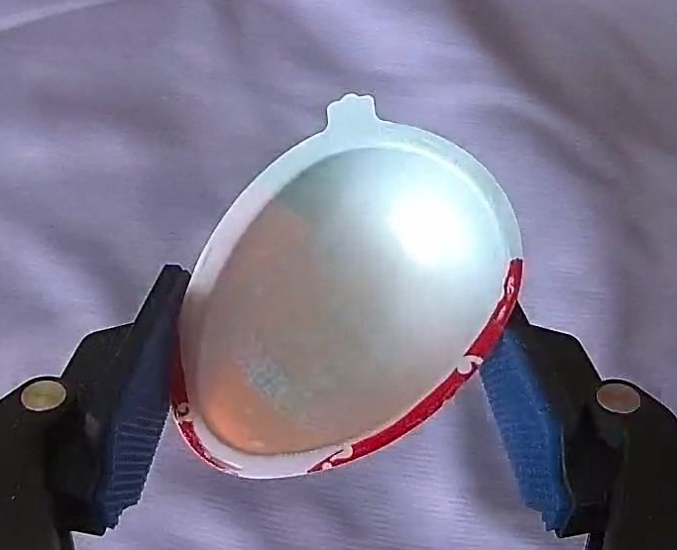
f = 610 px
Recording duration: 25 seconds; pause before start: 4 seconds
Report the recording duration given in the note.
25 seconds

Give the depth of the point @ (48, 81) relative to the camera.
19 centimeters.

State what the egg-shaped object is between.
The egg-shaped object is between the two fingers of the gripper.

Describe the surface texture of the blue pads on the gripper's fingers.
Ridged, with fine lines

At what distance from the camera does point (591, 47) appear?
24 centimeters.

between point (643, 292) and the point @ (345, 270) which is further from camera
Point (643, 292).

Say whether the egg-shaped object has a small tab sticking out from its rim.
Yes, it does

